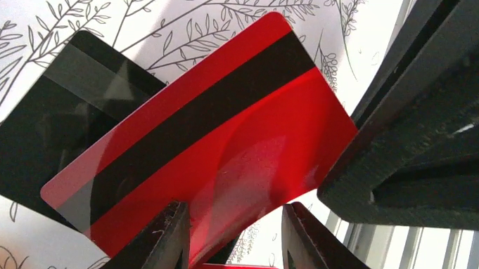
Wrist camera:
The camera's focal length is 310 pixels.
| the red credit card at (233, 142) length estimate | 8.4 centimetres |
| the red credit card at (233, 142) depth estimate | 8.8 centimetres |
